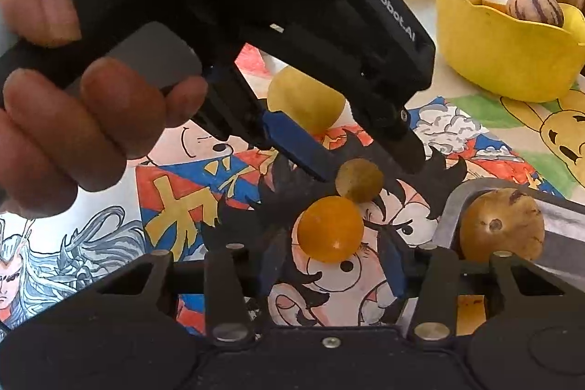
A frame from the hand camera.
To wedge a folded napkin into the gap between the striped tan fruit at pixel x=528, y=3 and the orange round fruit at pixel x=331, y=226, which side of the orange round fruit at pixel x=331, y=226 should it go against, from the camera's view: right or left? right
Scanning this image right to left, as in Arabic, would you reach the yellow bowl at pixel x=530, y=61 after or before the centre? before
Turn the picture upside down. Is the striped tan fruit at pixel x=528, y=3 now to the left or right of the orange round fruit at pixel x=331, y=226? left
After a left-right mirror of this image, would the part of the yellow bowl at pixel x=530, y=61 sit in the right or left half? left
